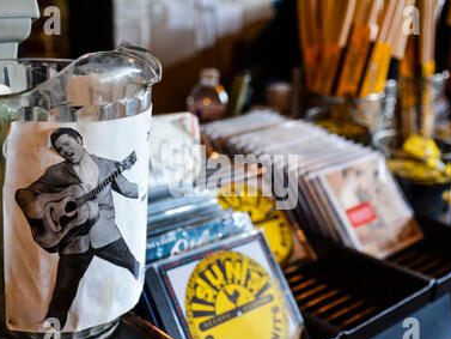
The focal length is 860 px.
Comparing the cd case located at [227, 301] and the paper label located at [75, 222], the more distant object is the cd case.
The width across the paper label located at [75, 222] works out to 120 millimeters.
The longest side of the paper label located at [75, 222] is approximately 175 millimeters.
